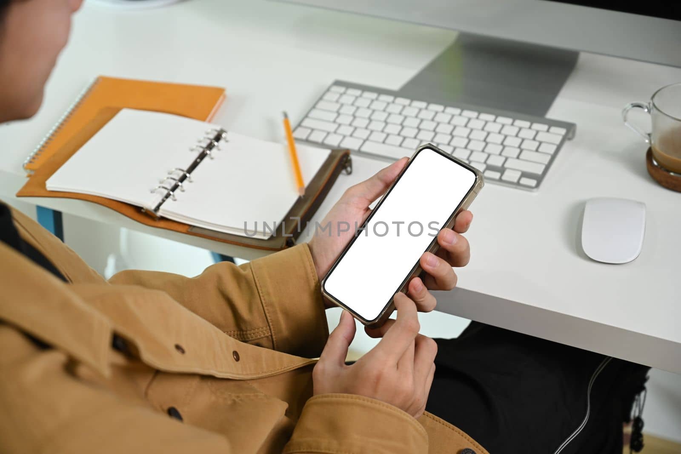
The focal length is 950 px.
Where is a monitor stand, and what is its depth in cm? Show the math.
Position in the image: (493, 75)
Opposite edges: (400, 89), (571, 71)
Size in the image = sqrt((571 - 400)^2 + (89 - 71)^2) = 172 px
True size ≈ 19.9 cm
Depth = focal length * true size / size in the image = 950 * 19.9 / 172 = 109.9 cm
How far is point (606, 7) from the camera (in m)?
0.985
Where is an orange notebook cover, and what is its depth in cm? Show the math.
Position in the image: (126, 98)
Opposite edges: (24, 163), (224, 89)
Size in the image = sqrt((224 - 24)^2 + (163 - 89)^2) = 213 px
True size ≈ 24.1 cm
Depth = focal length * true size / size in the image = 950 * 24.1 / 213 = 107.5 cm
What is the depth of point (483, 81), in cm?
109.0
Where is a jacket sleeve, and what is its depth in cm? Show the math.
Position in the image: (253, 299)
Opposite edges: (115, 274), (324, 315)
Size in the image = sqrt((324 - 115)^2 + (315 - 274)^2) = 213 px
True size ≈ 19.3 cm
Depth = focal length * true size / size in the image = 950 * 19.3 / 213 = 86.1 cm
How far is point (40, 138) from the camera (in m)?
1.052
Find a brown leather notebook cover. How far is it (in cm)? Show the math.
Position in the image: (139, 216)
Opposite edges: (32, 175), (316, 208)
Size in the image = sqrt((316 - 32)^2 + (208 - 175)^2) = 286 px
True size ≈ 28.0 cm
Depth = focal length * true size / size in the image = 950 * 28.0 / 286 = 93.0 cm
